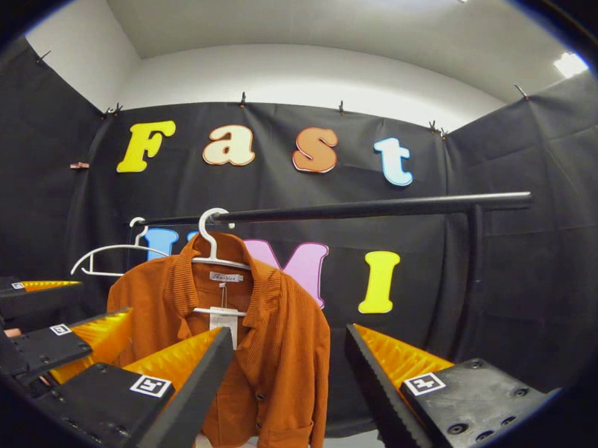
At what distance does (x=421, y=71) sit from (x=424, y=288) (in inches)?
98.45

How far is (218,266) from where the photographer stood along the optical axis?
1.243 feet

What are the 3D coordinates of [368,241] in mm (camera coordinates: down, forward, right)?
(79, 942, 286)

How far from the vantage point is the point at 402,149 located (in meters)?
1.09

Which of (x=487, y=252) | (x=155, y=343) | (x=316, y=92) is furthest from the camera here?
(x=316, y=92)

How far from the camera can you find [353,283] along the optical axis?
2.918 feet

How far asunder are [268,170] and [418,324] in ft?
3.34

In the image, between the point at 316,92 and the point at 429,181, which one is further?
the point at 316,92

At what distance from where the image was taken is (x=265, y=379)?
1.163ft

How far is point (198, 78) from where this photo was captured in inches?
57.61

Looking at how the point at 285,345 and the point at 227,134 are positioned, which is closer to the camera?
the point at 285,345

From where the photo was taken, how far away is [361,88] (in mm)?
1551

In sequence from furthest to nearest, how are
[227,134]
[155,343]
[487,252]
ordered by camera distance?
[227,134], [487,252], [155,343]

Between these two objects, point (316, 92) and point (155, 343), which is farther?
point (316, 92)

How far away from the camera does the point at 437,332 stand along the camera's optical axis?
2.709ft

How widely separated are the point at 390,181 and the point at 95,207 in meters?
1.39

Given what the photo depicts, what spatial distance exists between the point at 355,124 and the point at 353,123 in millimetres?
12

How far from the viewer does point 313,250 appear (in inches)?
35.21

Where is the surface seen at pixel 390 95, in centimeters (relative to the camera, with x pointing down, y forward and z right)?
(-118.3, 157.8, 76.1)

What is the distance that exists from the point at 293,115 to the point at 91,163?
1.08 meters

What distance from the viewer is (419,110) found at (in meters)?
1.59

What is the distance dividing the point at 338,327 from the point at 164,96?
6.996 ft

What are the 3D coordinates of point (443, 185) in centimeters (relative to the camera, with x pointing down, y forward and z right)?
(-22.8, 108.2, 77.1)
